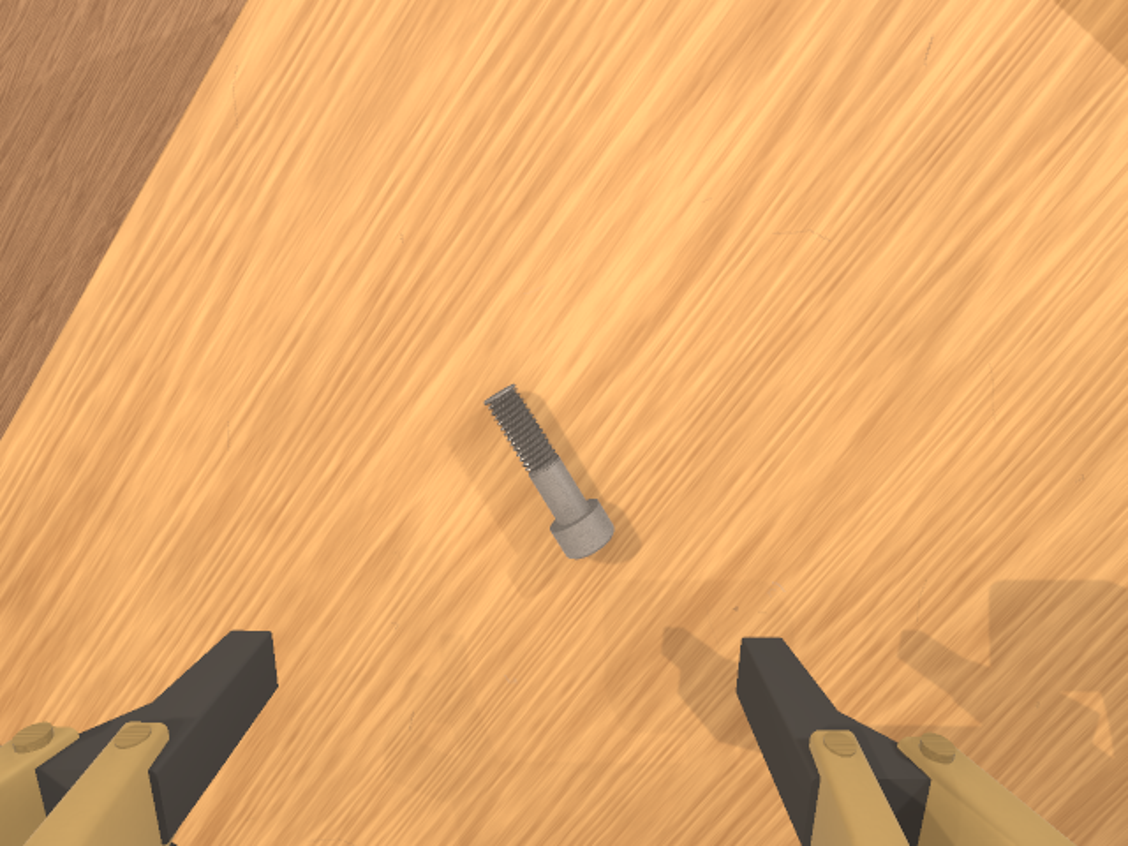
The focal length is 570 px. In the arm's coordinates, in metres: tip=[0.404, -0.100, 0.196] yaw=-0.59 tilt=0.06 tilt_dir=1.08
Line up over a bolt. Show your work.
Bolt: pixel (552, 480)
Going straight down, the gripper lands at: (536, 485)
Gap right in the picture ≈ 0.006 m
Gap up in the picture ≈ 0.003 m
Picture right, in the arm's axes = (cos(yaw), sin(yaw)) = (cos(-0.59), sin(-0.59)) = (0.831, -0.556)
Picture up, in the arm's axes = (-sin(yaw), cos(yaw)) = (0.556, 0.831)
Move = gap right × picture right + gap up × picture up = 0.006 × (0.831, -0.556) + 0.003 × (0.556, 0.831) = (0.007, -0.001) m
New position = tip + move = (0.404, -0.100) + (0.007, -0.001) = (0.411, -0.101) m
Distance to move = √(0.007² + (-0.001)²) = 0.007 m
Lined up to begin with (within 0.02 m)? 0.007 < 0.02, so yes
